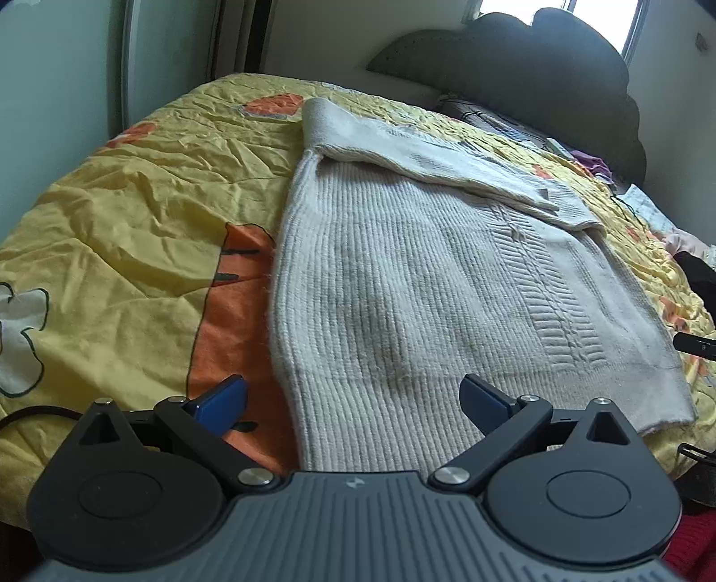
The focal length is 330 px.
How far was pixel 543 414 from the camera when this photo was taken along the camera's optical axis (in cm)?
8.2

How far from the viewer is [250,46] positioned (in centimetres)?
101.9

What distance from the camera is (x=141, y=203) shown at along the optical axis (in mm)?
228

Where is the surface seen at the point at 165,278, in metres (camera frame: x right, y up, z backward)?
(-0.114, 0.013, -0.181)

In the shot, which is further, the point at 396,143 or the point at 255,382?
the point at 396,143

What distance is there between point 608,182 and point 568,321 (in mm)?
1326

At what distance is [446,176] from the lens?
14.20 inches

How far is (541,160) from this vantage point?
75.7cm

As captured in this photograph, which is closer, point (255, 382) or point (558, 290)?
point (255, 382)

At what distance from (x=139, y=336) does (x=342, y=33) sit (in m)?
1.605

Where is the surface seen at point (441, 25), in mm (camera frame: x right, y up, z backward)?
(412, 1285, -1148)

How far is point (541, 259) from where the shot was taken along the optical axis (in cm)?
31.3

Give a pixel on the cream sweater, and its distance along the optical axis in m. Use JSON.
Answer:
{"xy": [416, 287], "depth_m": 0.229}

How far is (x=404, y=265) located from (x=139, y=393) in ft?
0.622

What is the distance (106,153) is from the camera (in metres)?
0.266

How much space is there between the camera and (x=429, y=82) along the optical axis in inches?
53.52

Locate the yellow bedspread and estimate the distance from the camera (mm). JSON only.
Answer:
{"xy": [134, 215], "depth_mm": 216}

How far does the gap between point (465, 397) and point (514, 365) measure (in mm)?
93

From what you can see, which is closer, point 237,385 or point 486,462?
point 486,462
